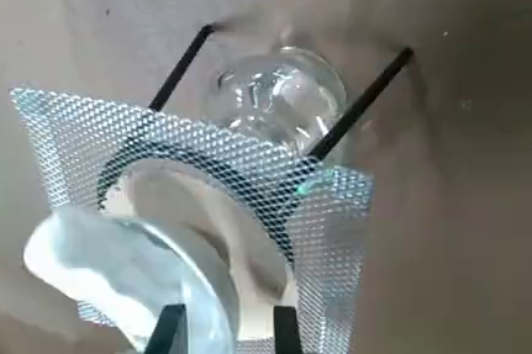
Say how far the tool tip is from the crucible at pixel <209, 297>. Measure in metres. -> approx. 0.013 m
